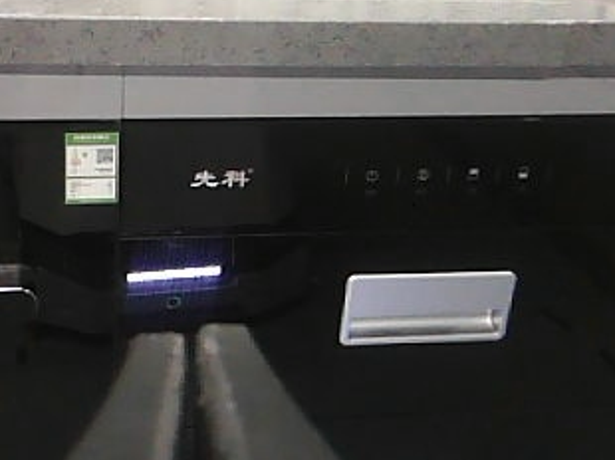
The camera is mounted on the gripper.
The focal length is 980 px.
Q1. Find the depth of point (x=461, y=227). No need to be exact.
A1. 36in

Q2. What's the camera's distance to point (x=496, y=431)? No need to be exact.
A2. 41in

Q3. What is the direct line distance between point (x=419, y=14) and point (x=118, y=16)? No need to be exact.
A3. 10in

Q4. How far is point (x=342, y=260) from point (x=215, y=322)? No need to be exact.
A4. 5in

